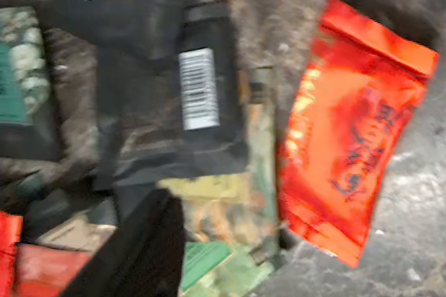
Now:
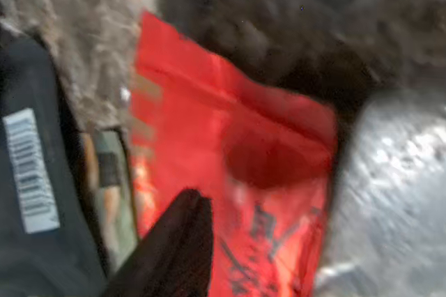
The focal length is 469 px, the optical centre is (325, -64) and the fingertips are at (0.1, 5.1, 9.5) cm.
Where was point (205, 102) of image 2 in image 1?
[362, 49]
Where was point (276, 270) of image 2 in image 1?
[385, 139]
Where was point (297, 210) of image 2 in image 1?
[404, 107]
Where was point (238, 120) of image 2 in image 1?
[378, 58]
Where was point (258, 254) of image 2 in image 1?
[376, 130]
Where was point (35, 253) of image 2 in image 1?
[190, 144]
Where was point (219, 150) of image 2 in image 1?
[365, 73]
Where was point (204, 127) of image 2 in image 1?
[359, 62]
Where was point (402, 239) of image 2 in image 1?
out of view
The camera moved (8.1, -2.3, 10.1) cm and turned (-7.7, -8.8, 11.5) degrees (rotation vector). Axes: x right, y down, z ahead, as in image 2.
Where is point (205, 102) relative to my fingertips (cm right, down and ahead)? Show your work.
In image 1: (362, 49)
Lens distortion: small
With the camera's turn undone = (362, 49) rotated by (7.7, 8.8, -11.5) degrees = (450, -30)
Disparity in x = 450 - 205 = 245 px
Pixels from centre = 450 - 325 = 125 px
Depth = (focal length · move right - pixels from centre · move ahead) / disparity = (469 · 8.1 - 125 · 10.1) / 245 = (3798.9 - 1262.5) / 245 = 2536.4 / 245 = 10.4 cm
Right of the camera ≈ -2.7 cm
Down from the camera ≈ 3.4 cm
From the fingertips = (right, down, depth) - fingertips = (-2.7, 3.4, 10.4) - (0.1, 5.1, 9.5) = (-2.8, -1.7, 0.9) cm
Would closing now pinch that exact spot? maybe
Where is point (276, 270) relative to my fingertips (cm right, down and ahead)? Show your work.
In image 1: (385, 139)
Lens distortion: small
With the camera's turn undone = (385, 139) rotated by (7.7, 8.8, -11.5) degrees = (489, 51)
Disparity in y = 51 - 270 = -219 px
Pixels from centre = 51 - (-64) = 115 px
Depth = (focal length · move down - pixels from centre · move ahead) / disparity = (469 · (-2.3) - 115 · 10.1) / (-219) = (-1078.7 - 1161.5) / (-219) = -2240.2 / (-219) = 10.2 cm
Right of the camera ≈ -1.1 cm
Down from the camera ≈ 6.8 cm
From the fingertips = (right, down, depth) - fingertips = (-1.1, 6.8, 10.2) - (0.1, 5.1, 9.5) = (-1.2, 1.7, 0.7) cm
Would closing now pinch that exact spot? no
